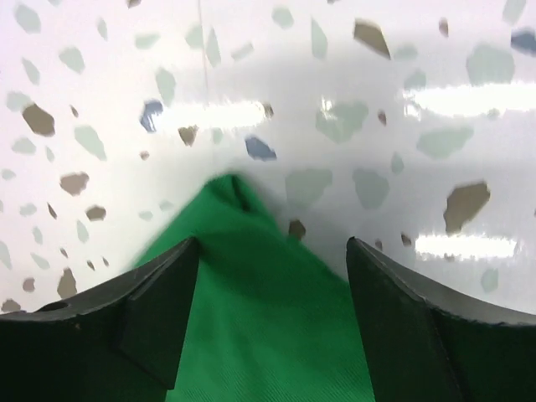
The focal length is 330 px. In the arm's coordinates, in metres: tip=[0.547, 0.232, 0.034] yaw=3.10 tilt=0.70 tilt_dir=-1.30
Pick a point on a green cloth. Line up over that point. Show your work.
Green cloth: pixel (272, 334)
Going straight down, the gripper lands at: (273, 243)
Offset right in the picture: about 0.001 m
Offset up in the picture: about -0.044 m
Picture right, in the arm's axes = (cos(yaw), sin(yaw)) = (cos(3.10), sin(3.10)) = (-0.999, 0.042)
Picture up, in the arm's axes = (-sin(yaw), cos(yaw)) = (-0.042, -0.999)
Move = offset right * picture right + offset up * picture up = 0.001 * (-0.999, 0.042) + (-0.044) * (-0.042, -0.999) = (0.001, 0.044) m
Goal = tip + move = (0.547, 0.232) + (0.001, 0.044) = (0.548, 0.276) m
Length of the move = sqrt(0.001^2 + 0.044^2) = 0.044 m
Lined up before the move (within 0.02 m)? 0.044 >= 0.02, so no
